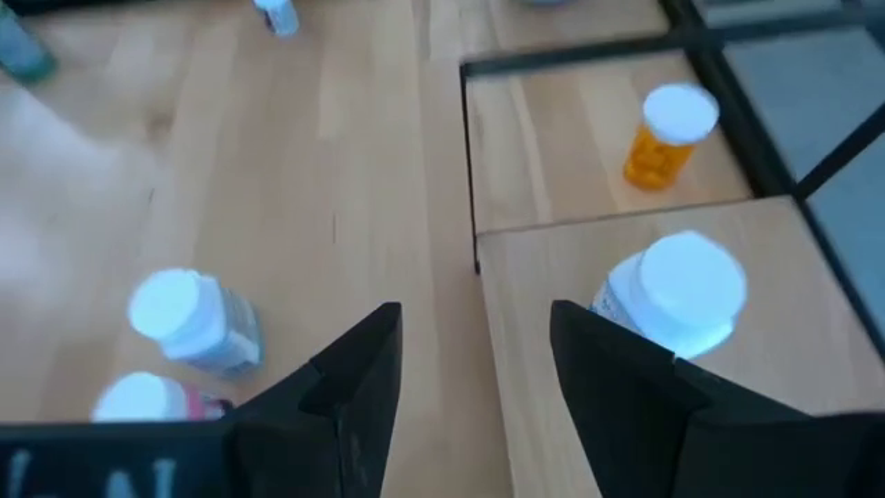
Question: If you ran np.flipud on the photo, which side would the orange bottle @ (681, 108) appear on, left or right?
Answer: right

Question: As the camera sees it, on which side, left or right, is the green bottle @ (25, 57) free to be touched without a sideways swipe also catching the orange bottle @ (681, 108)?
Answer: left

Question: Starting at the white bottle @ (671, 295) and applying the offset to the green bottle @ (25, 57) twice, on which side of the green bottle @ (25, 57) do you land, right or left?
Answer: left

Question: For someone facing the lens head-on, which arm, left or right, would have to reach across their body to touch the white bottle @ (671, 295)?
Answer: right

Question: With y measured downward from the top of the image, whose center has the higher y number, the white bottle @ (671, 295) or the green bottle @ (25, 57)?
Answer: the white bottle

